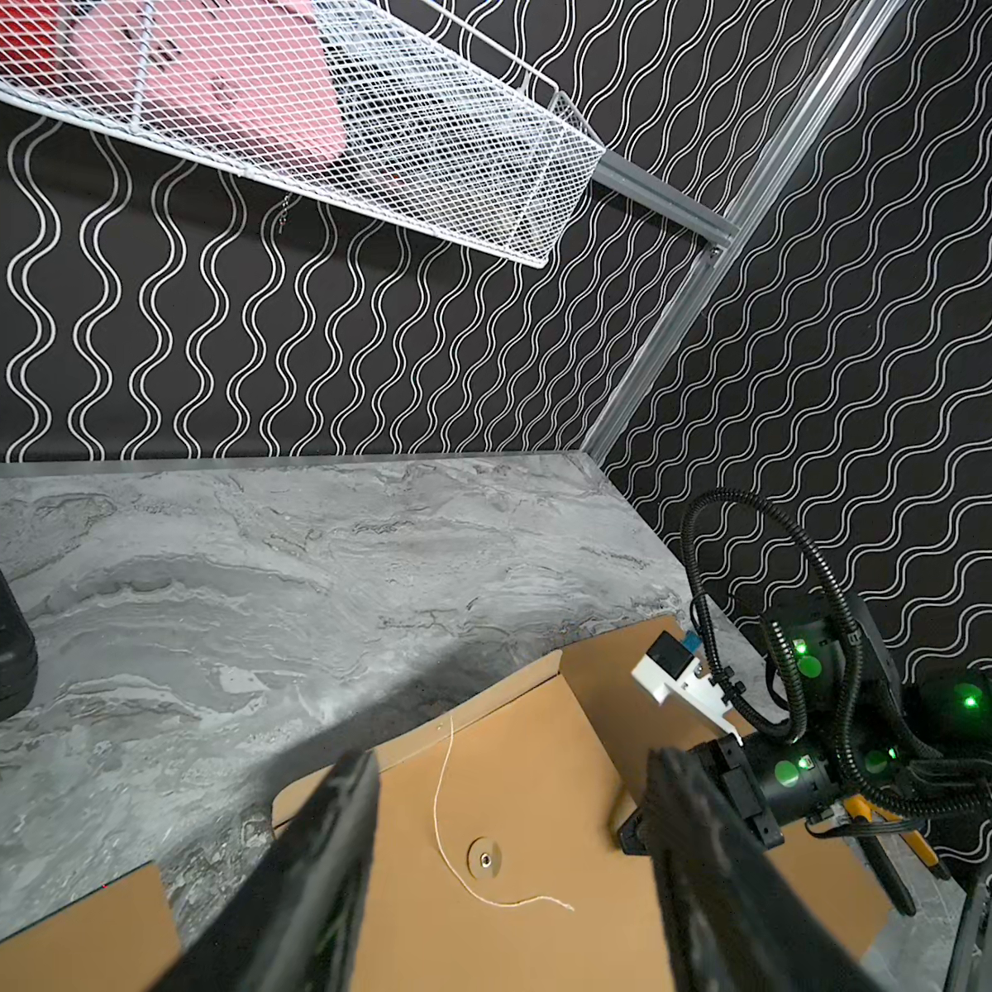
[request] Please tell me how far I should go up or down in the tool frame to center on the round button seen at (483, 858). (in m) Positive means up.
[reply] -0.329
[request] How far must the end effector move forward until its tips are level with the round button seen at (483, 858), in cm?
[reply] 17.7
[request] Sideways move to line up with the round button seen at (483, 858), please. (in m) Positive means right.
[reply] -0.025
